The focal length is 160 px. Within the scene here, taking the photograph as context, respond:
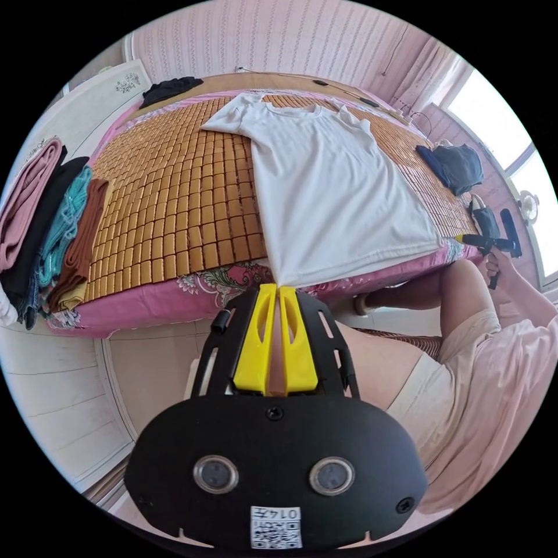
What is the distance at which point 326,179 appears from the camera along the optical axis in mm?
345

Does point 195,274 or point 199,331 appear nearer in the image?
point 195,274

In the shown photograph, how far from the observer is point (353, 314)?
0.896m

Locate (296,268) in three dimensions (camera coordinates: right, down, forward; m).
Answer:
(0.024, -0.028, 0.279)

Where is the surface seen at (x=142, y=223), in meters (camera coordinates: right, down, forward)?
(-0.309, -0.135, 0.269)

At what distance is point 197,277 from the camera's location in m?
0.269

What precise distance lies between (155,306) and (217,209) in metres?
0.229

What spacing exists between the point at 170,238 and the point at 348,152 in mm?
556

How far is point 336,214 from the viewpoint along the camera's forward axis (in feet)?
1.056

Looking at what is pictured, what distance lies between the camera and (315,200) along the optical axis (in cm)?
32.3

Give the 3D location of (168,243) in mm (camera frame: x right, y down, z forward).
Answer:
(-220, -80, 267)

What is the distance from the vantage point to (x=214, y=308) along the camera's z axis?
0.293m

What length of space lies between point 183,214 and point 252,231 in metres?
0.155

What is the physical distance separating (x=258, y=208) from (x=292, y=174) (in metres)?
0.133

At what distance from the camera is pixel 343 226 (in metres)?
0.316

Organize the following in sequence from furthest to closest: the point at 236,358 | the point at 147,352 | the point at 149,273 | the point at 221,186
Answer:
the point at 147,352, the point at 221,186, the point at 149,273, the point at 236,358

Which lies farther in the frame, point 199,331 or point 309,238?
point 199,331

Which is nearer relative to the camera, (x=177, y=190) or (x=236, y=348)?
(x=236, y=348)

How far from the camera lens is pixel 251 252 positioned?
27.8 centimetres

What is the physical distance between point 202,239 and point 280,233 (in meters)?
0.144

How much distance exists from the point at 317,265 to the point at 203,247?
20.8cm

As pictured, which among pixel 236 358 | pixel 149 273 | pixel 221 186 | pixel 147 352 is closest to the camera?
pixel 236 358

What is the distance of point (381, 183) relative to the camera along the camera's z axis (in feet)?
1.245
